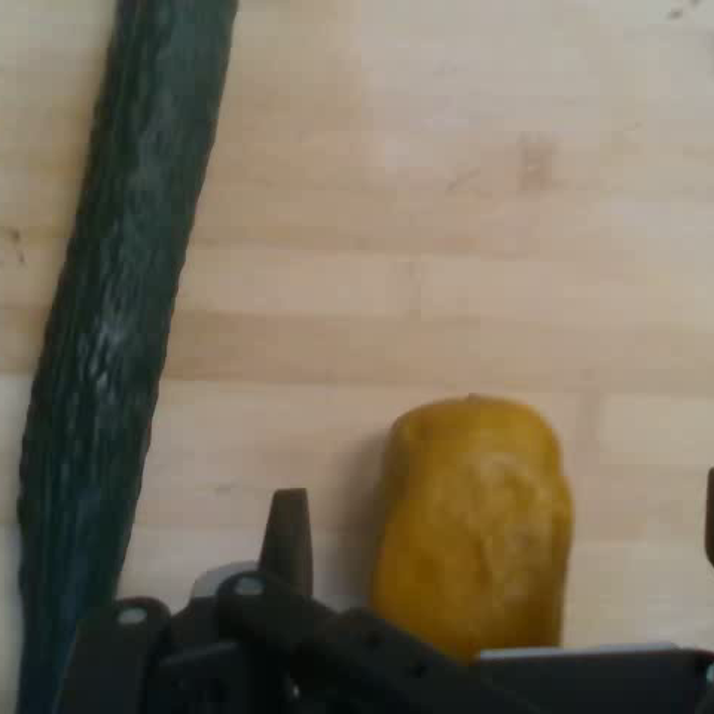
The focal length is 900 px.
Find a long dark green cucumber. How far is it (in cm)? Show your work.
Position in the image: (94, 390)
Opposite edges: (45, 339), (163, 364)
Apparent size = sqrt((163 - 45)^2 + (364 - 339)^2) = 121 px
Physical size: about 3.2 cm
Depth = focal length * physical size / apparent size = 900 * 3.2 / 121 = 23.8 cm
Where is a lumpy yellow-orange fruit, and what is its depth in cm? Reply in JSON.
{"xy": [478, 527], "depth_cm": 20.3}
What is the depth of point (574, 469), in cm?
27.0
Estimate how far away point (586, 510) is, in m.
0.268
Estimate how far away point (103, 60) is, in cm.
29.2
